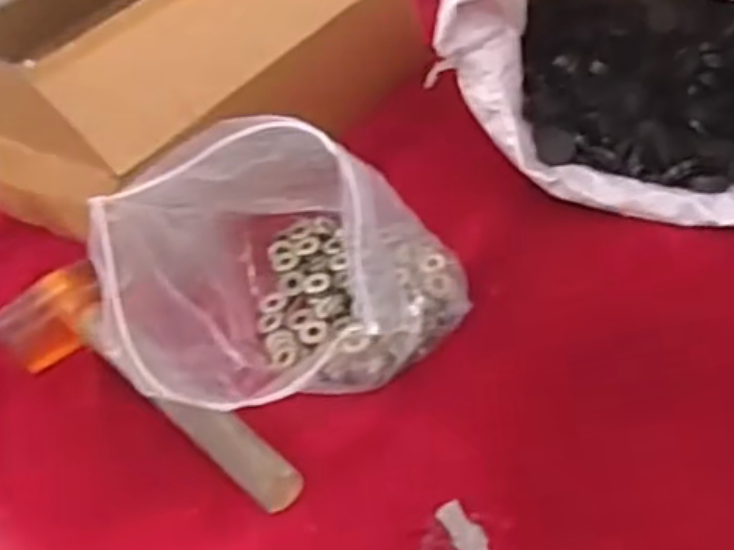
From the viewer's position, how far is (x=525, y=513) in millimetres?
558

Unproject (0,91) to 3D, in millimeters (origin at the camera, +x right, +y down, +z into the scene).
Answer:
(-263, -139, 740)

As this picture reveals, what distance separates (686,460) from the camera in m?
0.54

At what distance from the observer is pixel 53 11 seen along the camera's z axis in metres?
0.92

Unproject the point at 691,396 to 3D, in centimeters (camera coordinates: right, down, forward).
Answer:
(20.4, 7.7, 55.1)

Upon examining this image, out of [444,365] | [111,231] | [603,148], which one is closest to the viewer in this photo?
[111,231]

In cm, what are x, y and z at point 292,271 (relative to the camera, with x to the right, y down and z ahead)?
(-5.5, -0.4, 76.2)

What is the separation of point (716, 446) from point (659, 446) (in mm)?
35

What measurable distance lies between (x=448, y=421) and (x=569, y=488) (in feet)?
0.31

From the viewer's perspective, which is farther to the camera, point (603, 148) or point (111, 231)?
point (603, 148)

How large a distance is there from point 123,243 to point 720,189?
0.45 m

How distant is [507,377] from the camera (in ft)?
2.02

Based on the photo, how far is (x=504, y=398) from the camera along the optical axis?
60.7 cm

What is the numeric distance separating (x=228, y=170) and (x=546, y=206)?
268 mm

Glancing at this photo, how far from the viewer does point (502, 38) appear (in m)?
0.74

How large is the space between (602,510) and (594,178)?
11.60 inches

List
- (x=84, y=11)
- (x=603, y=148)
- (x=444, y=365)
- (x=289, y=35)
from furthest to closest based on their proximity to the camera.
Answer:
(x=84, y=11), (x=289, y=35), (x=603, y=148), (x=444, y=365)

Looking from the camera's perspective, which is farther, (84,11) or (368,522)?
(84,11)

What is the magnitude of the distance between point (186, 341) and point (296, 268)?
0.515 ft

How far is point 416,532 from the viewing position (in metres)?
0.57

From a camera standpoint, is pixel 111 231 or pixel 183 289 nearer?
pixel 111 231

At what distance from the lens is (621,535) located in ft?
1.75

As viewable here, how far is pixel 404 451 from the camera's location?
609 mm
